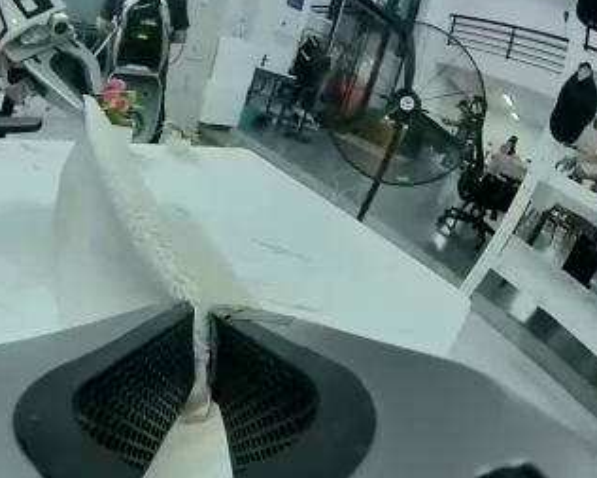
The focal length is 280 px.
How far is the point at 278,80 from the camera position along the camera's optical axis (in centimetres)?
347.8

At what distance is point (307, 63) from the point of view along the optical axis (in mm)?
3699

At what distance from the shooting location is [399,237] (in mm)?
2009

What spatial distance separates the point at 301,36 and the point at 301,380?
447.1cm

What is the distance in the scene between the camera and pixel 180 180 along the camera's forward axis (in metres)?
0.51

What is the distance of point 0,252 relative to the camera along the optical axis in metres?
0.20

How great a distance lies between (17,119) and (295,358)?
0.89m

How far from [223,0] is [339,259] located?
9.954 ft

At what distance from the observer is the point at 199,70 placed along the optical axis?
248.7 centimetres

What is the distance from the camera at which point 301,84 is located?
3.83m

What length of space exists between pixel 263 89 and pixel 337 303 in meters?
3.79

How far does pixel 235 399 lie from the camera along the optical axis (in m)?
0.10

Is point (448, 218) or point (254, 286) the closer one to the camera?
point (254, 286)

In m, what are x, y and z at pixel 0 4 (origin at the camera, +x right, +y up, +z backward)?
(-0.290, 0.230, -0.117)

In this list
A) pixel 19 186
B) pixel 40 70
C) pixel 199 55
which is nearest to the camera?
pixel 40 70

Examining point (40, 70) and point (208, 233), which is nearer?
point (40, 70)

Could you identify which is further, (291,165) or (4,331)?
(291,165)

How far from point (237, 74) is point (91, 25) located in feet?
5.88

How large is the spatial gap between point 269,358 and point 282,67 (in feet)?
13.84

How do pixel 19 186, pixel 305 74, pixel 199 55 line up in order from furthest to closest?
pixel 305 74
pixel 199 55
pixel 19 186

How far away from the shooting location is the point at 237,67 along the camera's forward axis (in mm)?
2718

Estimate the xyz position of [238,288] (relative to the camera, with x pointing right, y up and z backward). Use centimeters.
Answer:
(-6.8, -6.0, -34.2)

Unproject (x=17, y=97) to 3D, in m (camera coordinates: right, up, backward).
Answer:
(-0.357, 0.171, -0.219)
